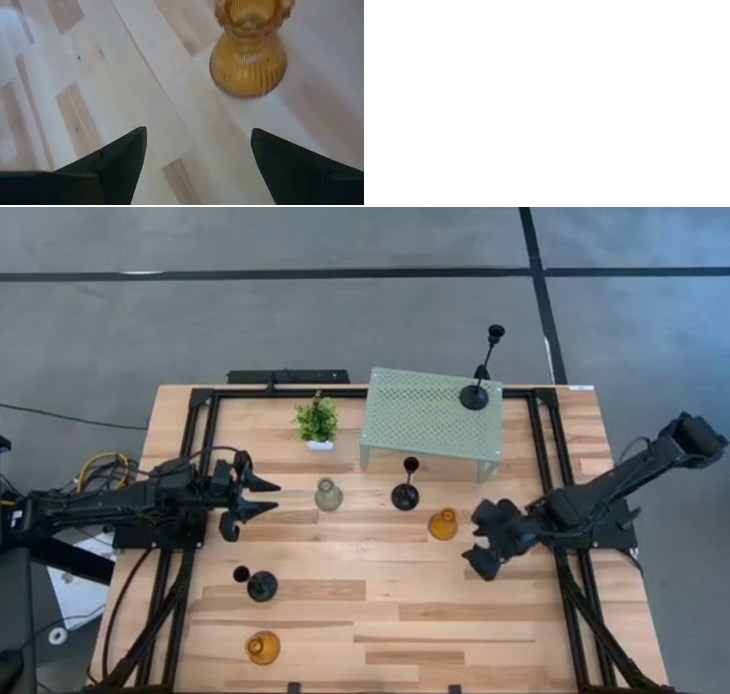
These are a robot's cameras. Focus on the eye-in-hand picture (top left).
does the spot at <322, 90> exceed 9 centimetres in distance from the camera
yes

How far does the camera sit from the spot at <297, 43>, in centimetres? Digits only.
16.6

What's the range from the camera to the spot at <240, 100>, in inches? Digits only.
6.8

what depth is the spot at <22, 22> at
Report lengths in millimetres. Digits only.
288

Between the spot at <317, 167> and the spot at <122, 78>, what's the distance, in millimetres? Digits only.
199

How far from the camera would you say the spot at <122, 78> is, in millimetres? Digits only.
216

